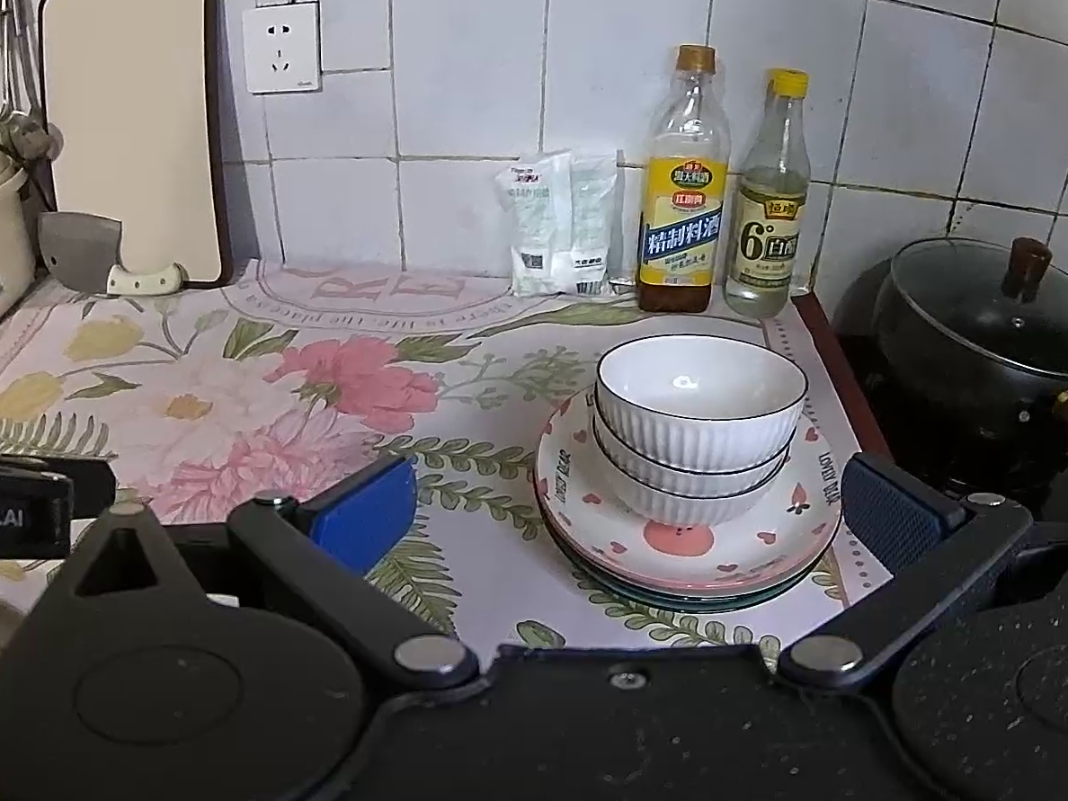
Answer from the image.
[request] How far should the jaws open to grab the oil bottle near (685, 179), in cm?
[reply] I'd say 7.5cm.
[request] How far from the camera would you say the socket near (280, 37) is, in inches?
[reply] About 22.7in from the camera.
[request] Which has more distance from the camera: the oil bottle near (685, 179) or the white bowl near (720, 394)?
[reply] The oil bottle, I'd say.
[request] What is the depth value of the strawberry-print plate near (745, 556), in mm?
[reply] I'd say 388mm.
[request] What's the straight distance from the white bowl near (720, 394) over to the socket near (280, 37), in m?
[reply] My estimate is 0.551m.
